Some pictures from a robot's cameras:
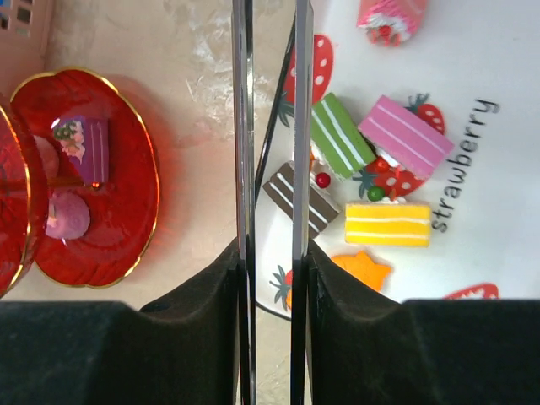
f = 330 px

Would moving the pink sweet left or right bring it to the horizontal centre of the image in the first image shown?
left
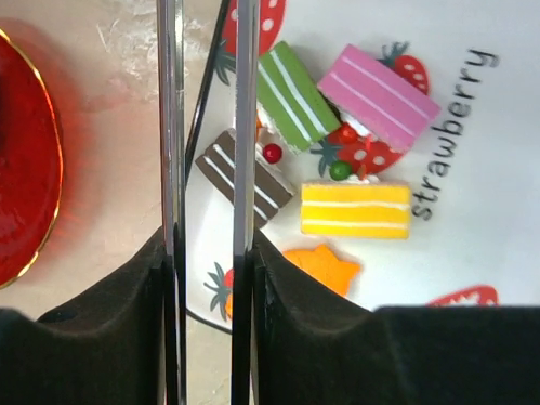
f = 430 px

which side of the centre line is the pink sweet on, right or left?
right
